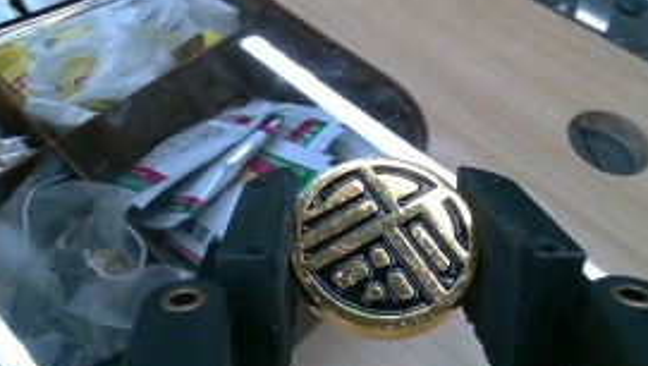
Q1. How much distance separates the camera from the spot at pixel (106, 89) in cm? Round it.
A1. 25 cm.

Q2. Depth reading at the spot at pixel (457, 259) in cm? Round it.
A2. 8 cm.

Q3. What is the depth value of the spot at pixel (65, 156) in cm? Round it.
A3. 23 cm.

